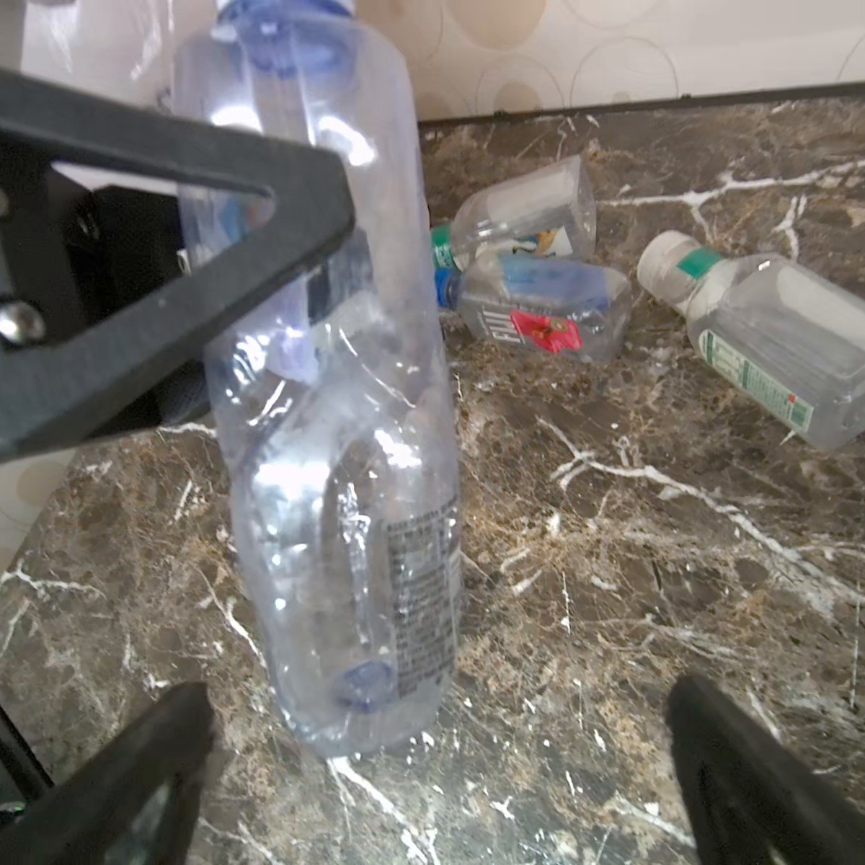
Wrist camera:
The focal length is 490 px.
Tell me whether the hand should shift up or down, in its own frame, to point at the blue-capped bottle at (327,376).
up

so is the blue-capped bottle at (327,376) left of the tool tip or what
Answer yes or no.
yes

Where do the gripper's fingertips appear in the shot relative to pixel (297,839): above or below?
above

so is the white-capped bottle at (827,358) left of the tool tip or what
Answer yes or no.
no

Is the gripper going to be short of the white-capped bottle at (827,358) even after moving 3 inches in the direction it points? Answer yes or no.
yes

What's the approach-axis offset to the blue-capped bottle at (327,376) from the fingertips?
1.7 inches

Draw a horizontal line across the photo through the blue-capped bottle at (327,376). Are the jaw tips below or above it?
below

